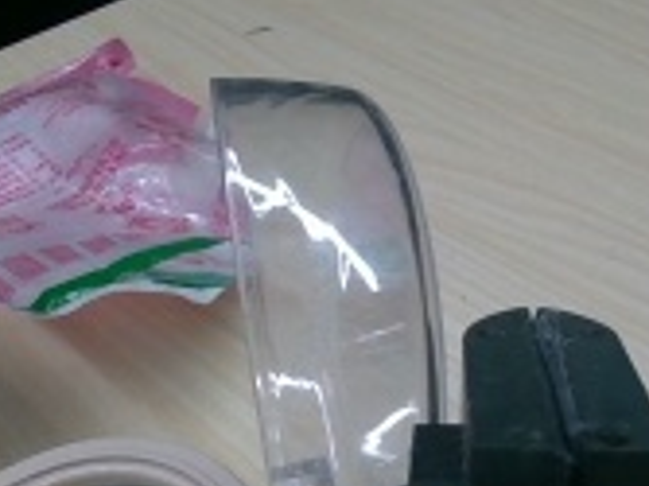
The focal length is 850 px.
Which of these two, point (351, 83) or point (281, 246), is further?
point (351, 83)

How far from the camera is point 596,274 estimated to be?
32.6cm

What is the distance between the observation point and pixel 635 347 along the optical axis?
11.57 inches

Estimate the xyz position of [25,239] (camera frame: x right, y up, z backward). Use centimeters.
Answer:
(-10.6, 0.0, -32.6)

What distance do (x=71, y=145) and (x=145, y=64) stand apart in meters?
0.143

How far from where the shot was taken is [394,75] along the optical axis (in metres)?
0.465

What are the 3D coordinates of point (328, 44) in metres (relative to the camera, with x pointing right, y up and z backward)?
(0.005, 0.112, -0.502)

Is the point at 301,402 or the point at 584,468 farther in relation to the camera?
the point at 301,402

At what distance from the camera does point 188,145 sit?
36.0cm

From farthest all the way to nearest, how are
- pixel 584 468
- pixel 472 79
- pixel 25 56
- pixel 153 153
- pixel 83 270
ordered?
pixel 25 56 → pixel 472 79 → pixel 153 153 → pixel 83 270 → pixel 584 468

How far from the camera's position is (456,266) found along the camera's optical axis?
343 millimetres

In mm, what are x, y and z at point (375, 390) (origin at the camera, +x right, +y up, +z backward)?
(9, -25, -140)

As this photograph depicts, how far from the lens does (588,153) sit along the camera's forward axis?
1.271 ft

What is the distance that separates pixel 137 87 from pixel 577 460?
0.386 m

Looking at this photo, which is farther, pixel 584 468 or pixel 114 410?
pixel 114 410

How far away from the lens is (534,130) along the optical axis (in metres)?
0.407

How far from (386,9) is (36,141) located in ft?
0.757

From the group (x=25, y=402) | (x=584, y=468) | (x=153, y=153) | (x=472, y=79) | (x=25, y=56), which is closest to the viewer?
(x=584, y=468)

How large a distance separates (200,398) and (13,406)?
0.070 m

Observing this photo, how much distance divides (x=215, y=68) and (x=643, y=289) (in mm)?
283

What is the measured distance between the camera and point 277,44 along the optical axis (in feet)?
1.676

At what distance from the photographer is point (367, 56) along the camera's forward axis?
48.6cm

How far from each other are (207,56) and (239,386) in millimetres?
256
